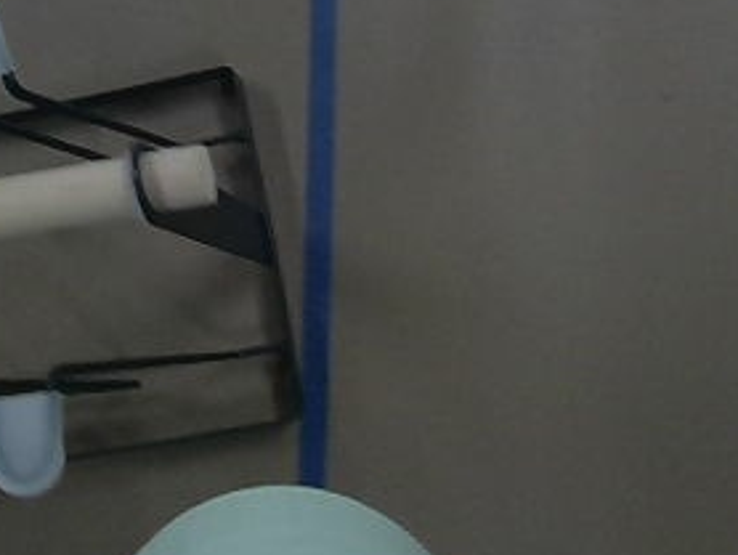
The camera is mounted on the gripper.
1. Estimate the camera's range to the spot at pixel column 426, row 436.
0.442m
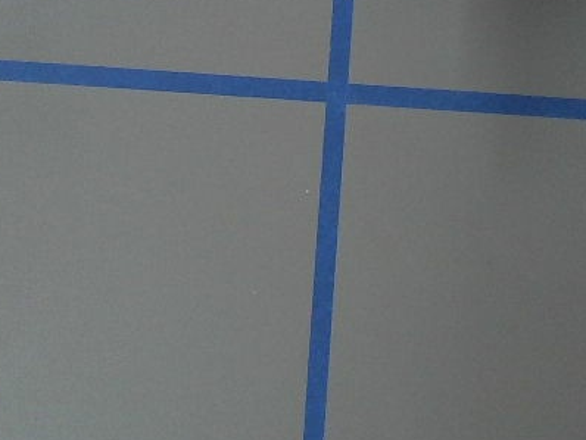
2. Estimate the camera's range to the spot at pixel column 156, row 302.
0.339m
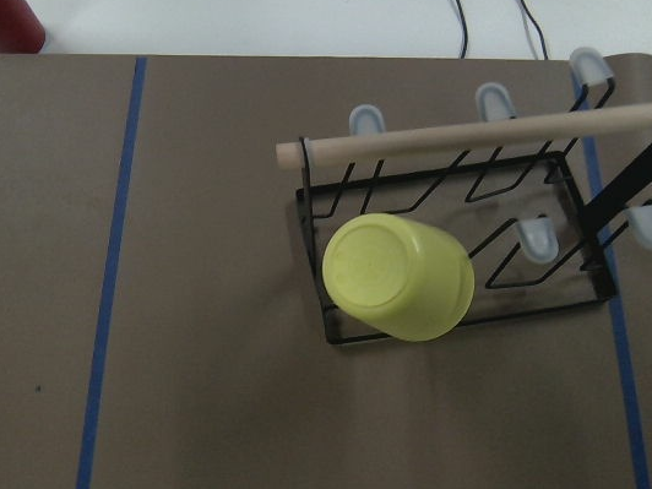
3. Estimate the camera's range to the spot at pixel column 5, row 204.
0.480m
